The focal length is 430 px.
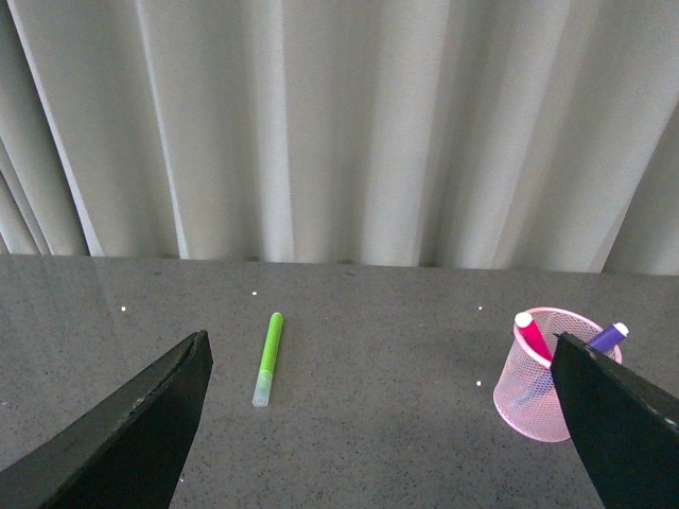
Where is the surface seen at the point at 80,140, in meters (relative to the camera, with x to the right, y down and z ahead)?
(-0.338, -0.156, 0.547)

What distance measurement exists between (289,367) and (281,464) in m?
0.12

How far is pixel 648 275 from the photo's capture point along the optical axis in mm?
672

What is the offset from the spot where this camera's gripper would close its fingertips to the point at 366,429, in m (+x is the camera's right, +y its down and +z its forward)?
(0.017, 0.142, 0.303)

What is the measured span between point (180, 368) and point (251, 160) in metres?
0.55

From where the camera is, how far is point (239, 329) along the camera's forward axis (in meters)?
0.52

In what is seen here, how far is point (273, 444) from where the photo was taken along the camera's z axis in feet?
1.27

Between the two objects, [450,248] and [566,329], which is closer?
[566,329]

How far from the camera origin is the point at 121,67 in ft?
1.73

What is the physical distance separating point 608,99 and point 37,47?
27.30 inches

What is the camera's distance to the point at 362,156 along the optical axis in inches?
23.22

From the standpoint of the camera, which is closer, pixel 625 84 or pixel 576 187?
pixel 625 84

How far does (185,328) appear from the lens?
51.9 centimetres

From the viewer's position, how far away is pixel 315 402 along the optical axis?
1.410ft

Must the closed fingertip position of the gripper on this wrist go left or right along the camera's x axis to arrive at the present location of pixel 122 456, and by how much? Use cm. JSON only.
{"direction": "left", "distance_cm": 4.3}

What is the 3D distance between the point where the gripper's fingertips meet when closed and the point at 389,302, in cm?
48.0

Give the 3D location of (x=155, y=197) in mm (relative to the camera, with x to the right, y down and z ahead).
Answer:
(-277, -94, 635)

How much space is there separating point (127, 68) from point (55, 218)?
25.6 cm

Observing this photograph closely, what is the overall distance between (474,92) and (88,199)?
1.803 ft

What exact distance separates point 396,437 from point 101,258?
0.52 meters

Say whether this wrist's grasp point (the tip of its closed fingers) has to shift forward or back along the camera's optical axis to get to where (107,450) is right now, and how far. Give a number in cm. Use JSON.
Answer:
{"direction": "back", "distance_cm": 3.9}

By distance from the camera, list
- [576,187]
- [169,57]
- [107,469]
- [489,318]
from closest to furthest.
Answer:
[107,469], [169,57], [489,318], [576,187]

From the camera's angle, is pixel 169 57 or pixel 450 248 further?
pixel 450 248

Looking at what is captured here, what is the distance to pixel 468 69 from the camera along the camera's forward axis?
537 millimetres

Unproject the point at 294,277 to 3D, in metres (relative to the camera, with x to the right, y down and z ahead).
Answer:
(-0.066, 0.025, 0.622)

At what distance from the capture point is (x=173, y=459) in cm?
8.3

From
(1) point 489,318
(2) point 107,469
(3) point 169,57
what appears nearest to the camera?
(2) point 107,469
